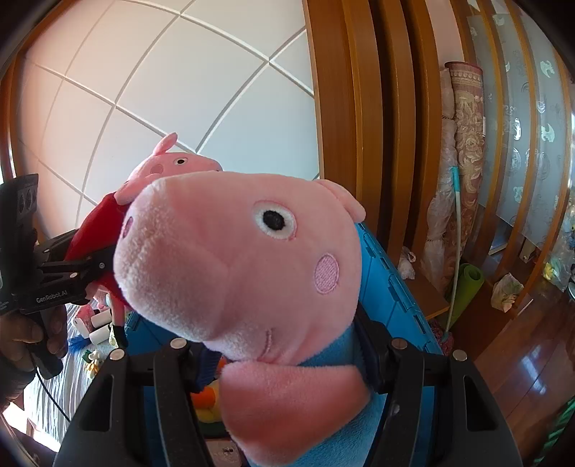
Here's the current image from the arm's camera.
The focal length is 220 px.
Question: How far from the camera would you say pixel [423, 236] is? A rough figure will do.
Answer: 88 centimetres

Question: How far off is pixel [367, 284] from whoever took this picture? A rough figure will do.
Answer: 37 centimetres

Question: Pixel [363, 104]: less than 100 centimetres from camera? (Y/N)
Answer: Y

